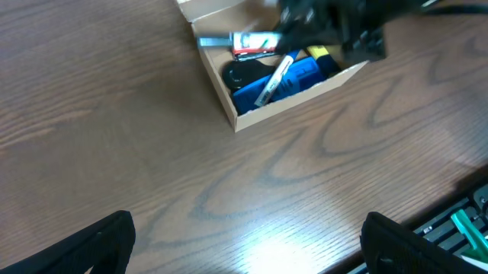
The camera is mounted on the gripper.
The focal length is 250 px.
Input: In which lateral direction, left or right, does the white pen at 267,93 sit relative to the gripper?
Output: right
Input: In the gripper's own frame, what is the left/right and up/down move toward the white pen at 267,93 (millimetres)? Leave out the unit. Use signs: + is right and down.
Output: 32, 32
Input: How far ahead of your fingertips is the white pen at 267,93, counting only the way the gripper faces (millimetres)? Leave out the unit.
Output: 289
